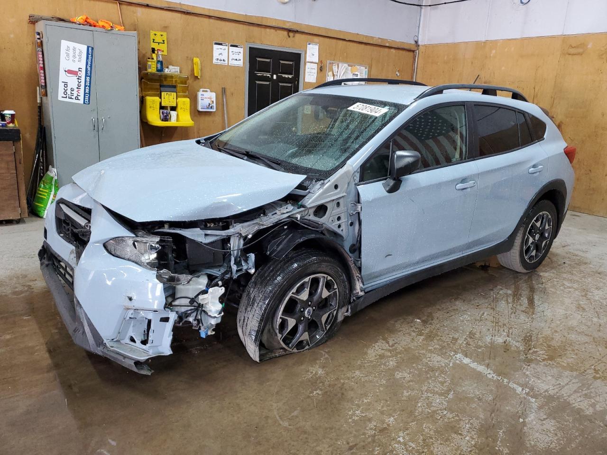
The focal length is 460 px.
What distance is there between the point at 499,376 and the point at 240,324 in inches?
58.0

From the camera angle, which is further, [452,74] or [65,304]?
[452,74]

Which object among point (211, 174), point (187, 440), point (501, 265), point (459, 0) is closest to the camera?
point (187, 440)

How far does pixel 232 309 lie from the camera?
2826 millimetres

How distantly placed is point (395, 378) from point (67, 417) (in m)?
1.61

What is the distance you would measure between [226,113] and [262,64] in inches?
35.5

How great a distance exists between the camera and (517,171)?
10.9 ft

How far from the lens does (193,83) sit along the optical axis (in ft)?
20.2

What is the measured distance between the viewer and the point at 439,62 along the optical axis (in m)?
8.31

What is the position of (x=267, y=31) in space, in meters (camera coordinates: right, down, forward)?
(-0.52, -2.82, 6.59)

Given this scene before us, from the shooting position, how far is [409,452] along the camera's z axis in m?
1.97

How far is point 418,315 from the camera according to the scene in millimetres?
3189

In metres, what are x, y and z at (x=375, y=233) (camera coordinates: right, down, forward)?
(0.41, 0.03, 2.60)

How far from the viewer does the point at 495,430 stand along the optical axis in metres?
2.14

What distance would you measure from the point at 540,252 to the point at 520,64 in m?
4.38

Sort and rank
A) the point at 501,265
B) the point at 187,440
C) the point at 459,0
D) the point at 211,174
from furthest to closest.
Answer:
the point at 459,0 → the point at 501,265 → the point at 211,174 → the point at 187,440

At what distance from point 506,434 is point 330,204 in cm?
138

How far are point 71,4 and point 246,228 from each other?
178 inches

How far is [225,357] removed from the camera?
258 cm

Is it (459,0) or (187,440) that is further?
(459,0)

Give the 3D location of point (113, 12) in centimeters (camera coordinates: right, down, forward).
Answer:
(-224, -253, 538)

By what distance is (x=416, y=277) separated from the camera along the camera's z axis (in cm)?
303

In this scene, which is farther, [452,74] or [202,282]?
[452,74]
